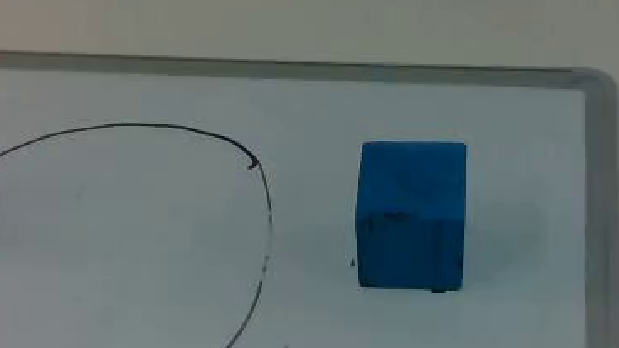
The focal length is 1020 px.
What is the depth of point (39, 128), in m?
0.570
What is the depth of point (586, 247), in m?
0.484
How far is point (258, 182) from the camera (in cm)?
53.0
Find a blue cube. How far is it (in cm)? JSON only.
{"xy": [411, 192], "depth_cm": 44.5}
